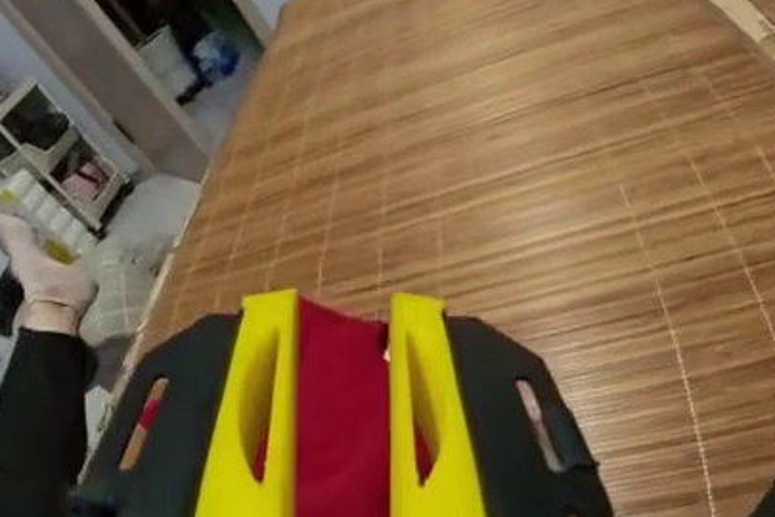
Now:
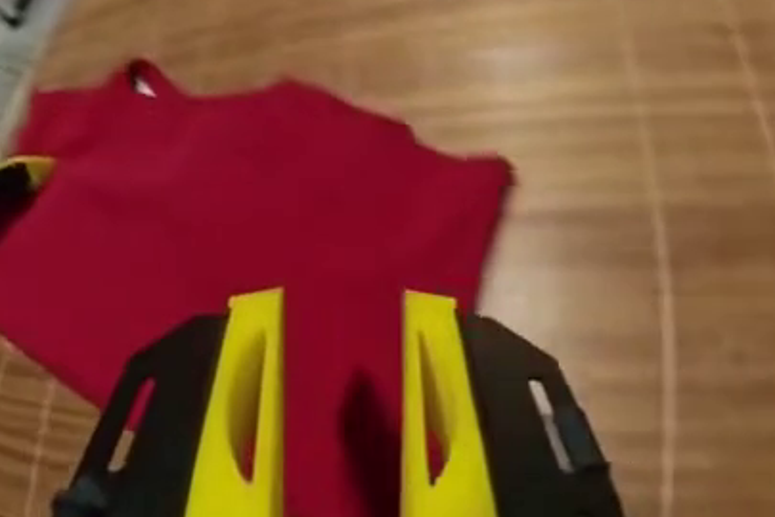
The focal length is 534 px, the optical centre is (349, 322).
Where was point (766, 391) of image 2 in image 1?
[747, 372]
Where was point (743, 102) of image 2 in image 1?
[702, 204]
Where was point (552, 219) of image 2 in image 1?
[588, 302]
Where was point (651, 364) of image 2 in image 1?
[670, 372]
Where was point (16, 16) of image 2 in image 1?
[100, 228]
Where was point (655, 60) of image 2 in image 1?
[639, 193]
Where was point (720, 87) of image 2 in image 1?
[684, 199]
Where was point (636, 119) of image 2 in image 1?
[632, 232]
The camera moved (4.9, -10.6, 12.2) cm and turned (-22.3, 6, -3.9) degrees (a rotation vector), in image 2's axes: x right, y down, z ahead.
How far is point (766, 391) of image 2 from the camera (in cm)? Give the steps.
Match in image 1: (747, 372)
Lens distortion: too large to triangulate
Estimated depth ≈ 20.4 cm
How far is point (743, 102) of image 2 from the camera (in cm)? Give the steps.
Match in image 1: (702, 204)
Lens distortion: too large to triangulate
Estimated depth ≈ 23.9 cm
